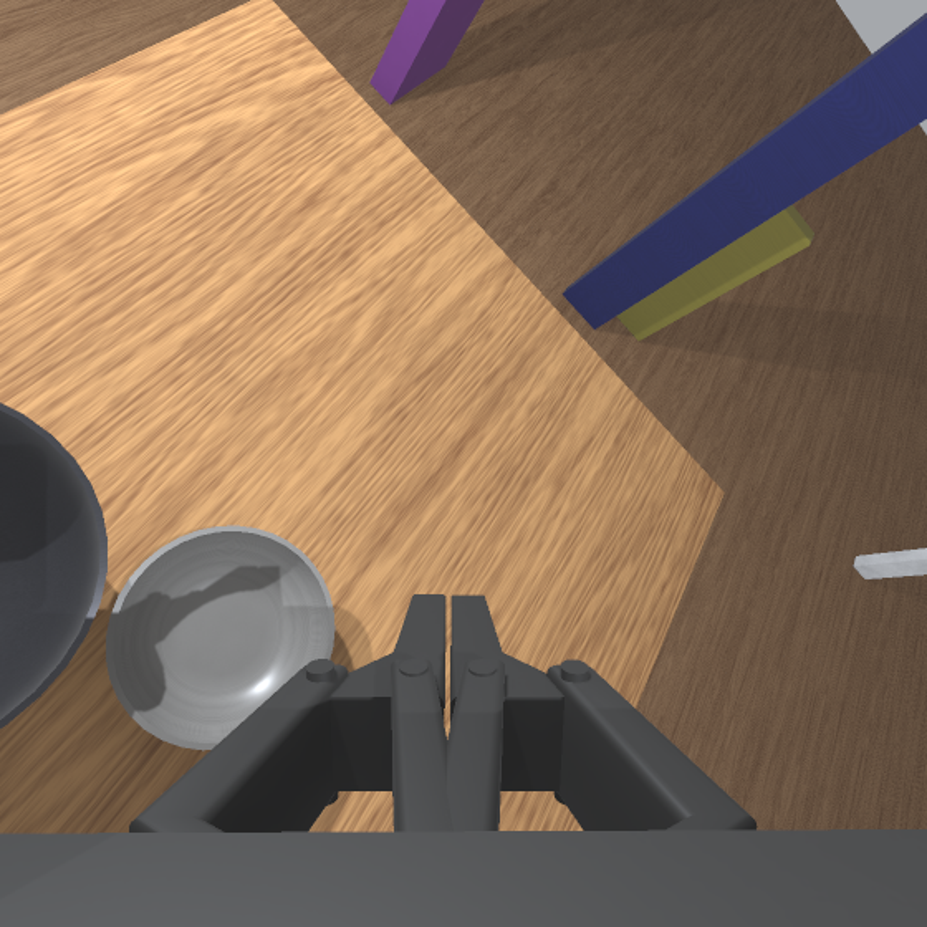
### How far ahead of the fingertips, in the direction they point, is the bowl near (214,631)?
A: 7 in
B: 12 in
A

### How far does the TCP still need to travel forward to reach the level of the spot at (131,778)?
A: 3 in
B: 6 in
B

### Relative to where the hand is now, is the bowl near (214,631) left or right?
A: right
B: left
B

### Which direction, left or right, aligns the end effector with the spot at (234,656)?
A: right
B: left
B

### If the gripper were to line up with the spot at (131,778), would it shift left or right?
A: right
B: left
B

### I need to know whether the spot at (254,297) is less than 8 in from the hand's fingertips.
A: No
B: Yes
A

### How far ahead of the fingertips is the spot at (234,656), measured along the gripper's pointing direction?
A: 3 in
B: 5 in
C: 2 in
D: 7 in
D

